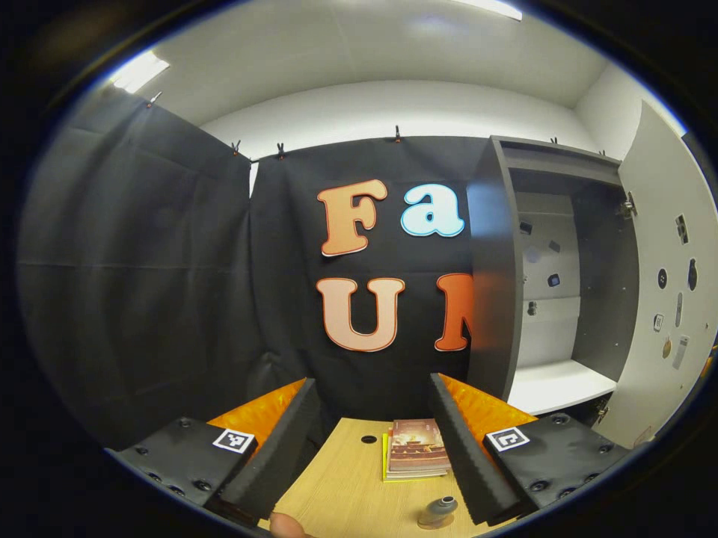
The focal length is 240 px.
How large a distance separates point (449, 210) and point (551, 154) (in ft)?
1.74

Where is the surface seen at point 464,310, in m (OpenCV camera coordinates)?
(0.387, 0.173, 0.802)

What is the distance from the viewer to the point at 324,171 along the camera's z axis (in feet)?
3.46

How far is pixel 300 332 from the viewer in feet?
3.29

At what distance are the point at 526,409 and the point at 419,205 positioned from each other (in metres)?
0.87

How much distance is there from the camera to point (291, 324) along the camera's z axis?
1003mm

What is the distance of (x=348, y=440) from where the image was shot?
0.70m

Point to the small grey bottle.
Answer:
[440,509]

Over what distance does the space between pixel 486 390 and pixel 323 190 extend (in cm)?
105.8

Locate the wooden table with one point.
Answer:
(343,493)

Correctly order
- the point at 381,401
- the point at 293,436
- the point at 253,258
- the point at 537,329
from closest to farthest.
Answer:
the point at 293,436 < the point at 537,329 < the point at 381,401 < the point at 253,258

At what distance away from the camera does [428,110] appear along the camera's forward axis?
1265mm

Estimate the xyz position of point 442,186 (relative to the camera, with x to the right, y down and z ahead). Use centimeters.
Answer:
(34.1, -39.1, 89.3)

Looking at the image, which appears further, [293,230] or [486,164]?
[293,230]

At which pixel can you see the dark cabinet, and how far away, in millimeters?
[493,261], 480 millimeters

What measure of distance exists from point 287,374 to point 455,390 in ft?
3.44

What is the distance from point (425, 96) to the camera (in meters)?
1.29

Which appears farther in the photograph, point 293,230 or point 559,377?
point 293,230

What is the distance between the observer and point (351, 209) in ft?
3.20

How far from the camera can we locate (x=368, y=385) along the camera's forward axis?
2.935 ft
